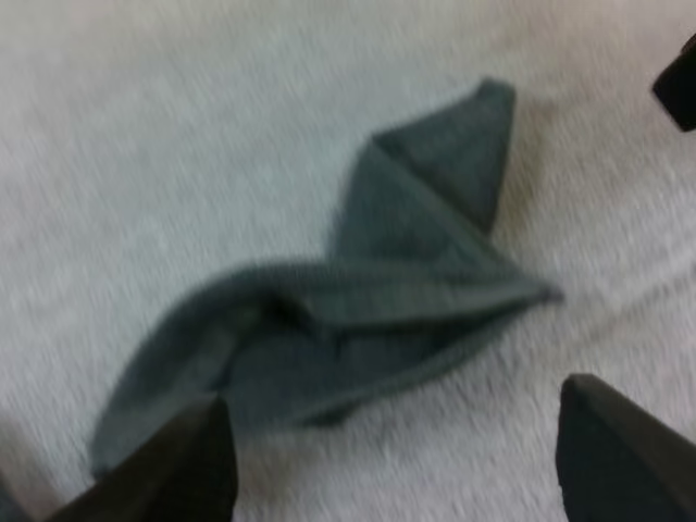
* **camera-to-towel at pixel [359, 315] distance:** 302 mm
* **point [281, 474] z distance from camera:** 299 mm
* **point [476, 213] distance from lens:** 361 mm
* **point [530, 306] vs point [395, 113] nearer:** Point [530, 306]
